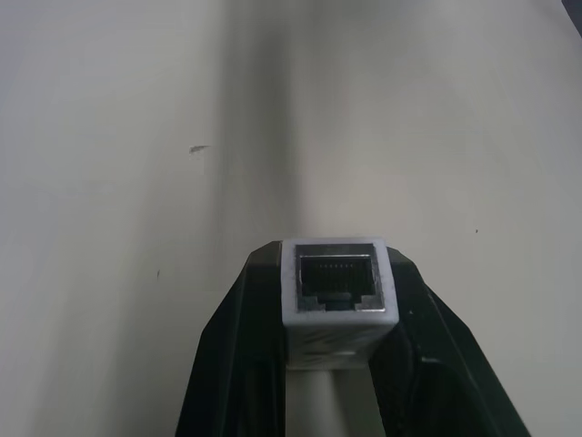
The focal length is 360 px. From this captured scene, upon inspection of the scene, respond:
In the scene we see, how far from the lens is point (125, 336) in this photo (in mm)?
93

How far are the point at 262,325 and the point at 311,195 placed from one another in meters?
0.06

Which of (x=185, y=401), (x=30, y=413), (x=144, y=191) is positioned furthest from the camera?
(x=144, y=191)

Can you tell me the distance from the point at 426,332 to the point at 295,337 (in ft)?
0.08

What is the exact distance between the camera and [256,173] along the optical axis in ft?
0.39

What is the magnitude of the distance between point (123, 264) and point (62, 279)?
0.02 m

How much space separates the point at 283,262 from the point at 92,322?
59mm

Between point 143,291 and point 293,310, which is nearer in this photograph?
point 293,310

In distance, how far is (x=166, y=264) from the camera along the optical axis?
0.10 meters

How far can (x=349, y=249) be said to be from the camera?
0.07 meters

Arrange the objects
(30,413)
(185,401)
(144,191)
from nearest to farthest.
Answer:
(185,401) < (30,413) < (144,191)

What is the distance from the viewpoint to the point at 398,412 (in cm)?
6.6

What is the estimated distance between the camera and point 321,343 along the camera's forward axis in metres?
0.07

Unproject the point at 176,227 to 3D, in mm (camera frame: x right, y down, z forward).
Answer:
(-35, 2, 109)

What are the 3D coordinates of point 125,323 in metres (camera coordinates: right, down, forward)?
(-0.044, 0.028, 0.094)

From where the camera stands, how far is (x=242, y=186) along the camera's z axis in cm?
11.7

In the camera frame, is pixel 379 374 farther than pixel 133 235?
No

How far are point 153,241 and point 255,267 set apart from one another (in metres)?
0.05

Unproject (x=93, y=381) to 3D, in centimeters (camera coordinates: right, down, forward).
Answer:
(-4.9, 4.0, 8.7)

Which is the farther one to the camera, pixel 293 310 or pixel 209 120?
pixel 209 120

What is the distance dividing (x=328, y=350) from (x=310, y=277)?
0.02m

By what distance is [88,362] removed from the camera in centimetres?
8.9

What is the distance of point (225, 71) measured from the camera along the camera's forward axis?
0.474 ft
